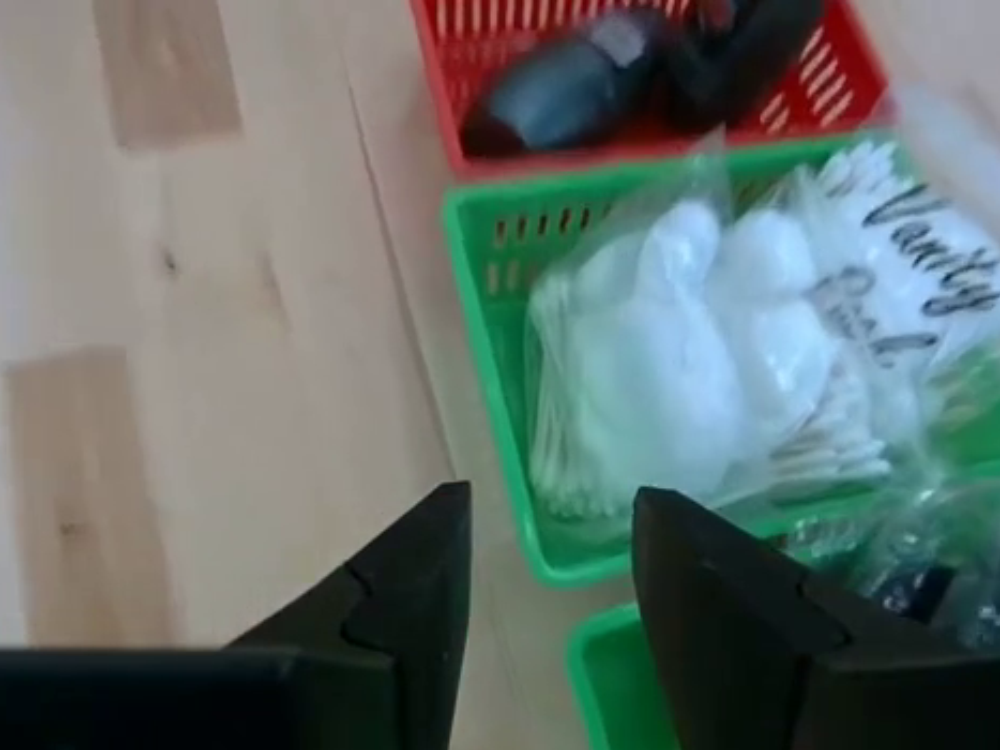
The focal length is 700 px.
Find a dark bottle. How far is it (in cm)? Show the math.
Pixel: (731, 63)
Opposite edges: (667, 65), (791, 65)
Span in the image = 791 - 667 = 124 px
Physical span ≈ 4.4 cm
Depth = focal length * physical span / span in the image = 700 * 4.4 / 124 = 24.8 cm
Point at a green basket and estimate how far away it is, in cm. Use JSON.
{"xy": [517, 223], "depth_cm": 21.2}
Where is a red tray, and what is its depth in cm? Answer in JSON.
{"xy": [478, 33], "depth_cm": 27.9}
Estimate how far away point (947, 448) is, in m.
0.190
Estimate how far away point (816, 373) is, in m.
0.192
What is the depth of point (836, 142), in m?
0.215
